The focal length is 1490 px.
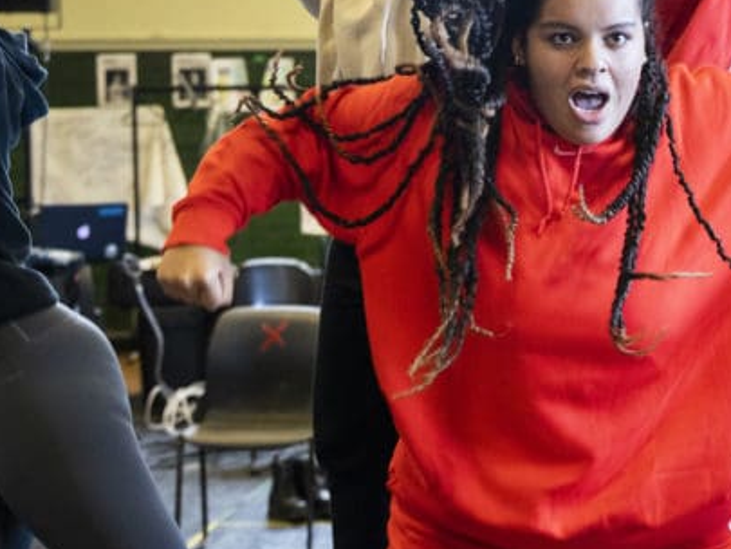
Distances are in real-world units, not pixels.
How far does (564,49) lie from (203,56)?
9240 millimetres

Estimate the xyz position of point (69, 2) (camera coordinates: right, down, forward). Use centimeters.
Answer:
(-213, -198, 1107)

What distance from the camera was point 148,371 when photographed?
8.31m

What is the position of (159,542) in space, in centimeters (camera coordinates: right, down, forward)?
(-30, 39, 226)

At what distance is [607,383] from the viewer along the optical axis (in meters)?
1.82

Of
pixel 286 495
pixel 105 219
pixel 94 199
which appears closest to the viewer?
pixel 286 495

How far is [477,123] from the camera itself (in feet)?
6.14

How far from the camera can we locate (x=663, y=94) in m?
1.87

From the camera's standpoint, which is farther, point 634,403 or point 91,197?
point 91,197

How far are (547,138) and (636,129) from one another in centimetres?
11

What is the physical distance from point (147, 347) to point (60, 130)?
3255 mm

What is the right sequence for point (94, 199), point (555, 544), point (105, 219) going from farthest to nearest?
point (94, 199), point (105, 219), point (555, 544)

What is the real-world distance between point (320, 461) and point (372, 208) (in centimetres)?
88

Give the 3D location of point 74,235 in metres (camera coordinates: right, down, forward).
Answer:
(-1.67, -0.23, 8.94)

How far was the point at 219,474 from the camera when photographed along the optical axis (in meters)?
6.99

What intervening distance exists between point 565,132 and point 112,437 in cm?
87

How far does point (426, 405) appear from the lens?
1.89 meters

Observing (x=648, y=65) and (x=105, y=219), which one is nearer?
(x=648, y=65)

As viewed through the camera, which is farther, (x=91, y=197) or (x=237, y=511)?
(x=91, y=197)

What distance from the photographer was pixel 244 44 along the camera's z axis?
10806 millimetres

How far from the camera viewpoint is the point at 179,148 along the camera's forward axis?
1095 cm

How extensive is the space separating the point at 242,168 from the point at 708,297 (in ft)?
2.00

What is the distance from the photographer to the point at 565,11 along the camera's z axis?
1823 millimetres
